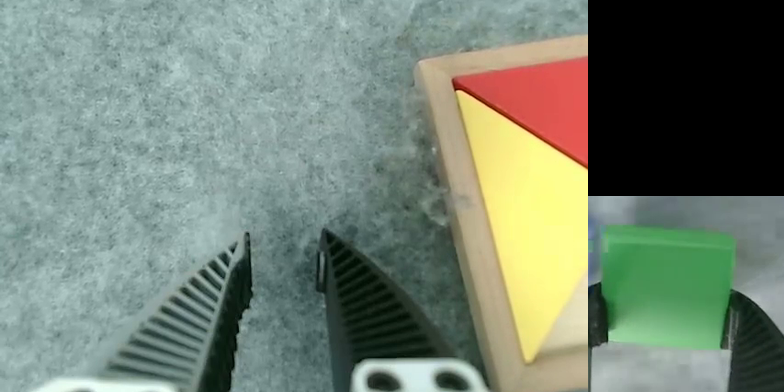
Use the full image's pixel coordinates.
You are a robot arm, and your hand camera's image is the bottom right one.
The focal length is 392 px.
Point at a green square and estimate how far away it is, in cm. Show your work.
Location: (665, 282)
Edges: (601, 282), (729, 292)
Size in the image = sqrt((729 - 601)^2 + (292 - 282)^2) = 128 px
Real size: about 3.7 cm
Depth = focal length * real size / size in the image = 392 * 3.7 / 128 = 11.3 cm
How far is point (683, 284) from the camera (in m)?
0.110
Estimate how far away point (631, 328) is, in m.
0.117
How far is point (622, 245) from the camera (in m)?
0.108
